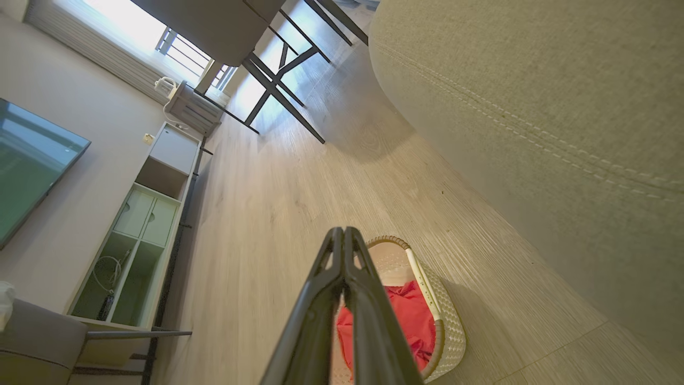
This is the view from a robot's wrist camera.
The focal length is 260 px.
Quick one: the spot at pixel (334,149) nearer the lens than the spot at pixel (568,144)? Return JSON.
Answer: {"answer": false}
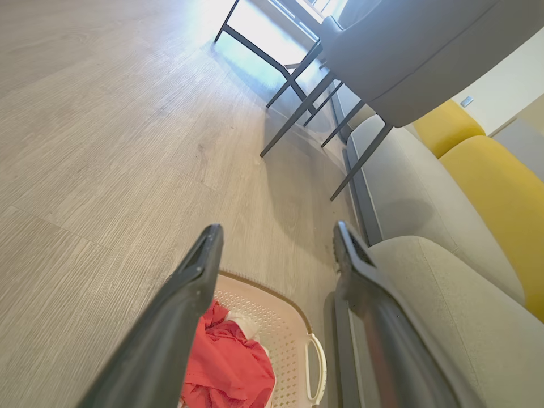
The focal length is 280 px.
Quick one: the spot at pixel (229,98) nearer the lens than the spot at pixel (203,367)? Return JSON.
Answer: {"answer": false}
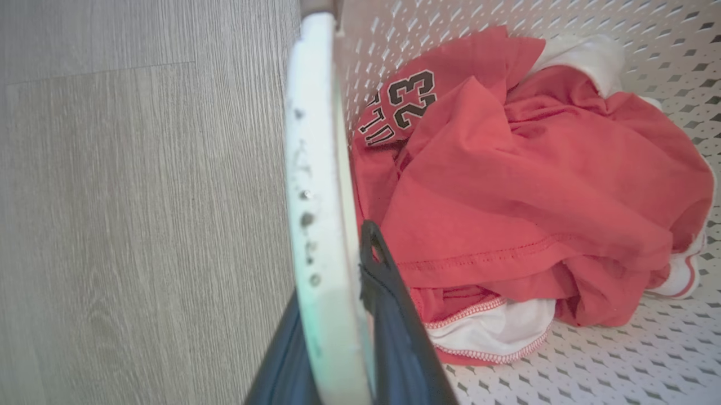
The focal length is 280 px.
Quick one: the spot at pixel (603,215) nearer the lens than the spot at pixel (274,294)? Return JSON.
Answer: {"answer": true}
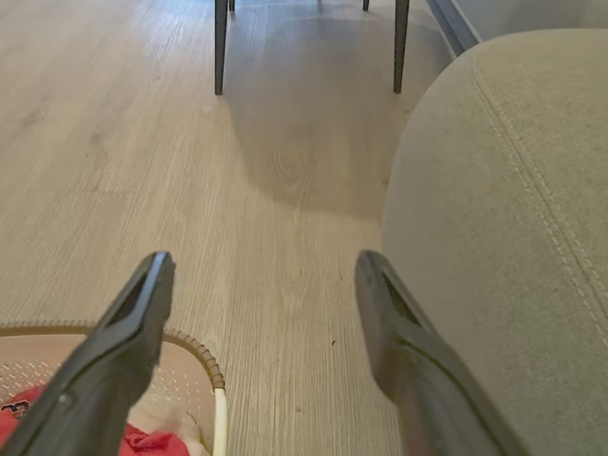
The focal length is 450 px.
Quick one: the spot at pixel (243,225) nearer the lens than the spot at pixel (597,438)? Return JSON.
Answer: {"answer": false}
